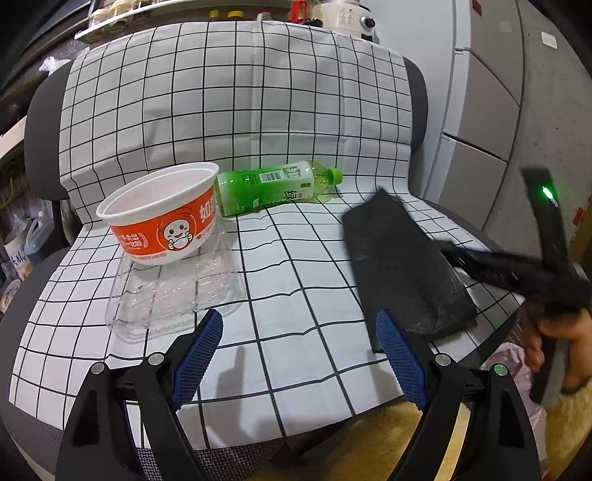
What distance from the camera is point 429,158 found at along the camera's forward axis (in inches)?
20.66

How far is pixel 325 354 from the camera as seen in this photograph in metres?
0.146

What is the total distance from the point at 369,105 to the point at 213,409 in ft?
1.607

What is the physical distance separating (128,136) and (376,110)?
17.20 inches

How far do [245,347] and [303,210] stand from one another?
0.231m

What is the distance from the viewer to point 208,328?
0.094 metres

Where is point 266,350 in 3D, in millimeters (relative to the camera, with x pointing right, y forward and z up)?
(-22, 145, -68)

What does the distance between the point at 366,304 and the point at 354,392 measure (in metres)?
0.081

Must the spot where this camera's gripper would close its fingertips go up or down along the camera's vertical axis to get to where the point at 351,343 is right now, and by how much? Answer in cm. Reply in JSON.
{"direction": "down", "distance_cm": 3.2}

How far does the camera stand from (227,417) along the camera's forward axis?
0.106 m

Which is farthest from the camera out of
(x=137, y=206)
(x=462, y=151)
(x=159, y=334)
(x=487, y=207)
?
(x=487, y=207)

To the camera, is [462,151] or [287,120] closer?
[287,120]

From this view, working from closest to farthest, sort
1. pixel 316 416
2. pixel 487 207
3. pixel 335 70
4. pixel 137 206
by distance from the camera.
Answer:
pixel 316 416, pixel 137 206, pixel 335 70, pixel 487 207

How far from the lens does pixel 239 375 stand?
13.0 centimetres

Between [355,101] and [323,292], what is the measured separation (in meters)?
0.357

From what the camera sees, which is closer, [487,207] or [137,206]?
[137,206]

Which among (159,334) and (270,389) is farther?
(159,334)

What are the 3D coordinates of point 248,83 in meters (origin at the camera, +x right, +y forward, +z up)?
(-0.076, 0.271, 0.257)

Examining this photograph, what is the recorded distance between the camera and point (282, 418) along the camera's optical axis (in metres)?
0.109

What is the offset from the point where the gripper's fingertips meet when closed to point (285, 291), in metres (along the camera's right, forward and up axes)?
(-0.011, 0.061, 0.002)

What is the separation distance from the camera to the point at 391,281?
0.200 meters

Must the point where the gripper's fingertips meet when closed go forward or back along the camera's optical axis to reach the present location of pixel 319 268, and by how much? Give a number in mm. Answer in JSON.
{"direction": "forward", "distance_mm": 92}

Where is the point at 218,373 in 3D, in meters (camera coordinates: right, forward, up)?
(-0.053, 0.130, -0.080)

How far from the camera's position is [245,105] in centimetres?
29.0

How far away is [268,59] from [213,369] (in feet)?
1.333

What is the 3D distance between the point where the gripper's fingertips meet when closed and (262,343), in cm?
4.3

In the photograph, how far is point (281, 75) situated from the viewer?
11.19 inches
